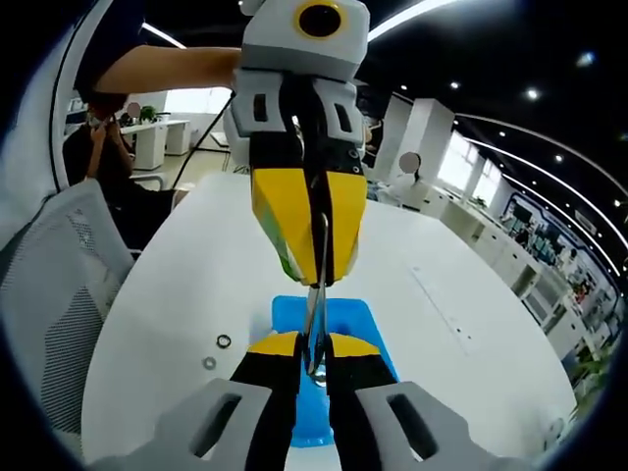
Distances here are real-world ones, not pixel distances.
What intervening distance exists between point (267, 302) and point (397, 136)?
4.741 m

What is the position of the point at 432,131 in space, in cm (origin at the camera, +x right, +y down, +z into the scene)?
(231.9, -217.5, 328.0)

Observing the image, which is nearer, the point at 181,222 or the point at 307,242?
the point at 307,242

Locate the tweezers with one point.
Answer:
(312, 312)

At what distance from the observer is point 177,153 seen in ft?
9.936

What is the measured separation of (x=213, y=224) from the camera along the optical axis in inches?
16.14

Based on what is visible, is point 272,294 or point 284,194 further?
point 272,294

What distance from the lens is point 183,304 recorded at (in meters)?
0.228

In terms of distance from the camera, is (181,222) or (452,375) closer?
(452,375)

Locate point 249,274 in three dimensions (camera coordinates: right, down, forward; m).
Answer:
(-0.108, 0.055, 0.321)

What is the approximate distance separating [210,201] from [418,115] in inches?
176.25

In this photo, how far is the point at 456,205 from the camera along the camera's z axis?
8.166ft

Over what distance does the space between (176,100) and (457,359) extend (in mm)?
5172

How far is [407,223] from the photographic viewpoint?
79.8 centimetres

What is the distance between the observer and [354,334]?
10.17 inches

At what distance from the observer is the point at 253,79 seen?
0.093m

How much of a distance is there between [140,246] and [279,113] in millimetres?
852

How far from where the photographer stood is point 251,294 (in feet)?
0.943
